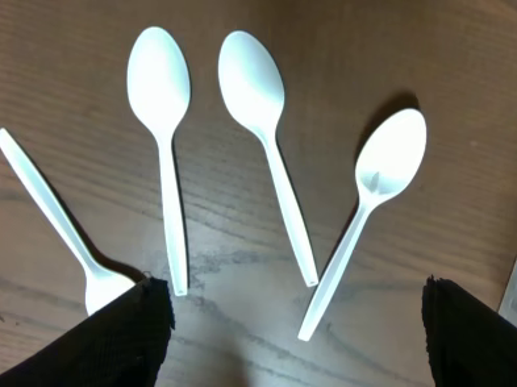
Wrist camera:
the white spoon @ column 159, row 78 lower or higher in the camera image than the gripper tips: higher
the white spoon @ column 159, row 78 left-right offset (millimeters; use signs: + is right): -79
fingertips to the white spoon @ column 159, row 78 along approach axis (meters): 0.18
